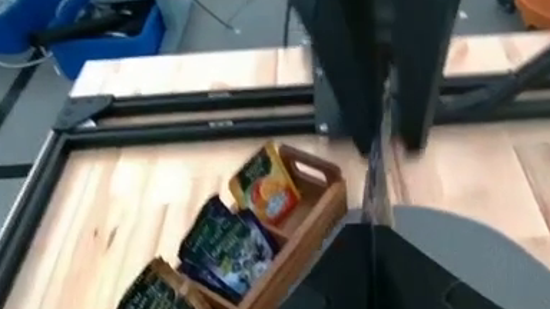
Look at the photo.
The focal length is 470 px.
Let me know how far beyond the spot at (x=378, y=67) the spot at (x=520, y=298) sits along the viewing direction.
Roughly 26.4 cm
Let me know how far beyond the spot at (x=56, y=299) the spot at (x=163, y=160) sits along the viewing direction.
Roughly 11.0 cm
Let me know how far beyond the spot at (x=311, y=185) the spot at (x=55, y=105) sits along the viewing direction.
Roughly 158.8 cm
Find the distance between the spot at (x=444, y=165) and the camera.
Roughly 50.1 cm
